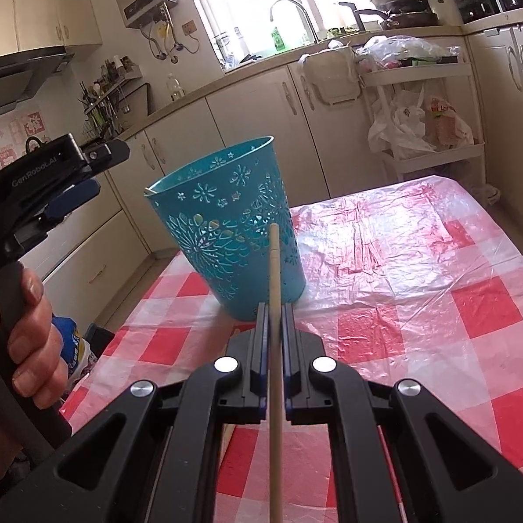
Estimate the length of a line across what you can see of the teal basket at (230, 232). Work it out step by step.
Real size ~ 10.5 cm
Edges: (186, 257), (289, 210)
Size in the image = sqrt((289 - 186)**2 + (257 - 210)**2) = 113 px
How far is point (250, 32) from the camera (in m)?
1.261
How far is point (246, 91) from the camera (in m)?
0.955
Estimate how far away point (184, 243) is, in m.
0.228
